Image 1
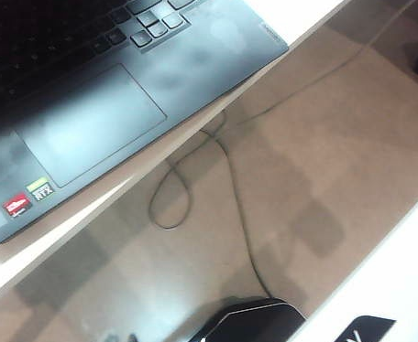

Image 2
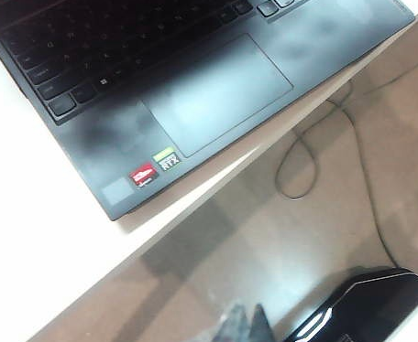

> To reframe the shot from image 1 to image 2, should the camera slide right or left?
left
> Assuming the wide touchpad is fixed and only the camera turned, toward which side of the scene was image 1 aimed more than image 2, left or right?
right
